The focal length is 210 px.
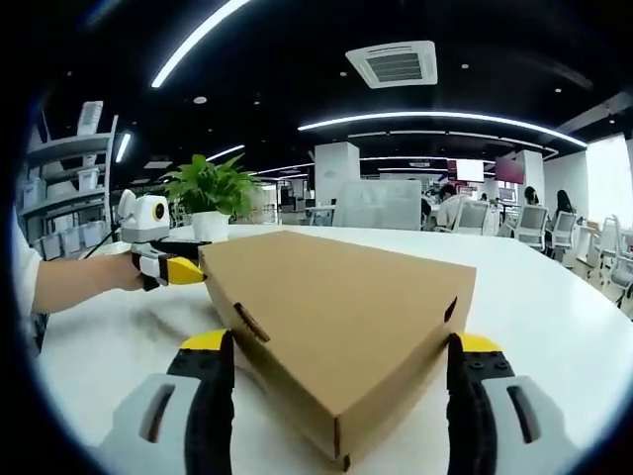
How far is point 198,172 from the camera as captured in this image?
56.8 cm

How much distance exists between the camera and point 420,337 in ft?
0.249

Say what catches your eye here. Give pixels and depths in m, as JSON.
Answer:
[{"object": "potted plant", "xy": [210, 193], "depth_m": 0.591}, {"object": "box", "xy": [336, 297], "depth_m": 0.115}]

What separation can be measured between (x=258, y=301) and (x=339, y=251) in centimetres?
9.7

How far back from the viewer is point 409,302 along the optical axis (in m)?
0.102

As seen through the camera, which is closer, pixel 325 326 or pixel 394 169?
pixel 325 326

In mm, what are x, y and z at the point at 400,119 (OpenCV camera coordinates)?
(1429, -2562, 3667)

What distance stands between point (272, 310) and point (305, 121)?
4.392m

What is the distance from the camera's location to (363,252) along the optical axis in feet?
0.599

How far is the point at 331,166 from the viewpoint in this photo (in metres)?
5.086

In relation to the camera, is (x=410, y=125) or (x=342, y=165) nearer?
(x=410, y=125)

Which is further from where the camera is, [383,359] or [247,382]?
[247,382]

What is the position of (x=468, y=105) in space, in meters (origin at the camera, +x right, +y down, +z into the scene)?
(2.374, -2.367, 2.452)

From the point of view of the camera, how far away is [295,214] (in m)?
5.051

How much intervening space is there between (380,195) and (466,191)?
8.442 feet

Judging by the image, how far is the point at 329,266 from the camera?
0.161 meters

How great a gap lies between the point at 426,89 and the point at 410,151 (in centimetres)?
292.3

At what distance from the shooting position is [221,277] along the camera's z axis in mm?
144
